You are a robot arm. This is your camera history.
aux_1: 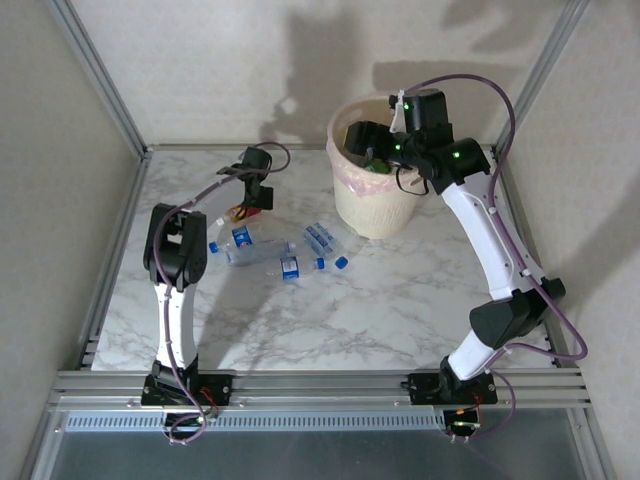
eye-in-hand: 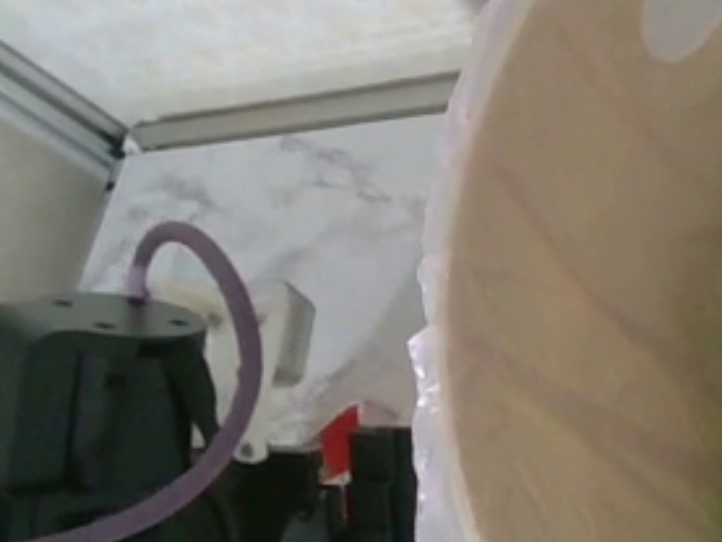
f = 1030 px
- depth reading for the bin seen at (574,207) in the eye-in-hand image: 23 centimetres
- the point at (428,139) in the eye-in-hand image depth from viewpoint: 66 centimetres
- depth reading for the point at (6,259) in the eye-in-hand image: 87 centimetres
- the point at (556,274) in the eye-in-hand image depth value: 22 centimetres
